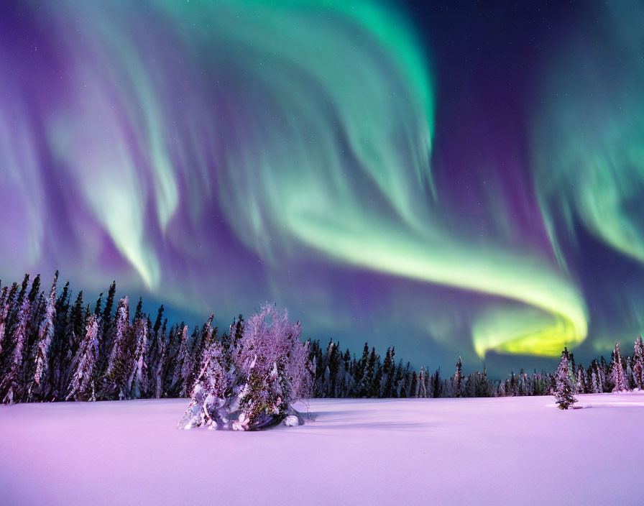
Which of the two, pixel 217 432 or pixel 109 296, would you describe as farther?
pixel 109 296

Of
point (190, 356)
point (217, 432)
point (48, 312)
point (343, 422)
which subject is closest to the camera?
point (217, 432)

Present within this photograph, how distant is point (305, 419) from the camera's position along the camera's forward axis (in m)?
20.0

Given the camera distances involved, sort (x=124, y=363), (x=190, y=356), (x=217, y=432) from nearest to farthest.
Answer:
(x=217, y=432)
(x=124, y=363)
(x=190, y=356)

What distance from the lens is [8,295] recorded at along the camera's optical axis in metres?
55.6

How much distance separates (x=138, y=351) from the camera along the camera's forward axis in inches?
2055

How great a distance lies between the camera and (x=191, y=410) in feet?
54.6

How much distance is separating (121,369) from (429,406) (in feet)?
131

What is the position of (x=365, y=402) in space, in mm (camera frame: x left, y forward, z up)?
(-4957, 42031, -17001)

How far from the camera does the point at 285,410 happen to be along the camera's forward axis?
1828 cm

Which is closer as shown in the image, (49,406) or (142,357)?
(49,406)

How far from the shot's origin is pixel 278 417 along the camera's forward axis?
17859 millimetres

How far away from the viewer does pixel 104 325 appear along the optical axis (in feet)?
200

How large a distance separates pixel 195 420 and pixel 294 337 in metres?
6.08

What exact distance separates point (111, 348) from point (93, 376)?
6.26 metres

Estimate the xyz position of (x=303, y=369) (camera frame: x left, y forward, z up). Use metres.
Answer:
(1.00, 20.03, -6.31)

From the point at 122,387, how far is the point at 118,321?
946 centimetres

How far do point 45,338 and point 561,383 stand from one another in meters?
51.8

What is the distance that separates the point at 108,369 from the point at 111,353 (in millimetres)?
2211

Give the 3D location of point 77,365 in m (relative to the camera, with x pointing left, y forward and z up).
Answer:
(31.09, 46.84, -14.29)

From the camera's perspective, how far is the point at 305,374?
66.1 feet

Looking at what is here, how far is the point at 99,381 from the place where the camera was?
47.5m

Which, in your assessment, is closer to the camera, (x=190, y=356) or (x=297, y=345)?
(x=297, y=345)
